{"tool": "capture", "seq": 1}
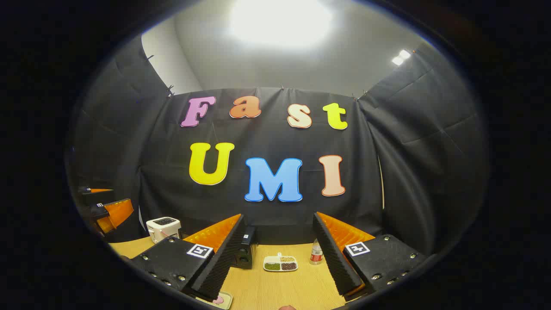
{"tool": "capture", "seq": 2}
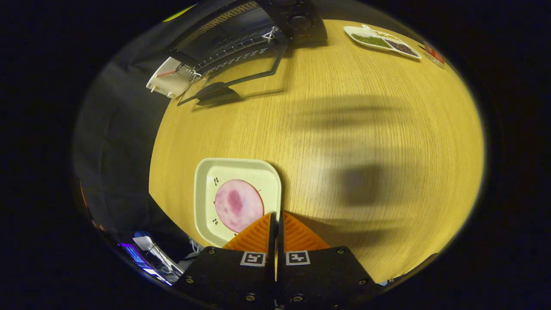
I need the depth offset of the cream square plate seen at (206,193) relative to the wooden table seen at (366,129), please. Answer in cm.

About 7.3 centimetres further away.

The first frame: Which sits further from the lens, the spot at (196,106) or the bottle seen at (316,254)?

That would be the spot at (196,106).

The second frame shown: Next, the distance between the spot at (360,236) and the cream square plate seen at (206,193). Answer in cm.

Looks like 22.1 centimetres.

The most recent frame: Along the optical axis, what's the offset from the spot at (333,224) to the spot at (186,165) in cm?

Around 13.4 centimetres deeper.

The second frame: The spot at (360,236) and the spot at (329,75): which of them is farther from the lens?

The more distant is the spot at (329,75).

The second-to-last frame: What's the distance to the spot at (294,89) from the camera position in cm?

Its depth is about 104.8 centimetres.

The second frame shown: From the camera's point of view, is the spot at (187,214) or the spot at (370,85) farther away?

The spot at (187,214), I'd say.

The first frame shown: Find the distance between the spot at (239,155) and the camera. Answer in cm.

Approximately 81.6 centimetres.

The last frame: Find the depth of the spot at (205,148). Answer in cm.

About 22.7 centimetres from the camera.

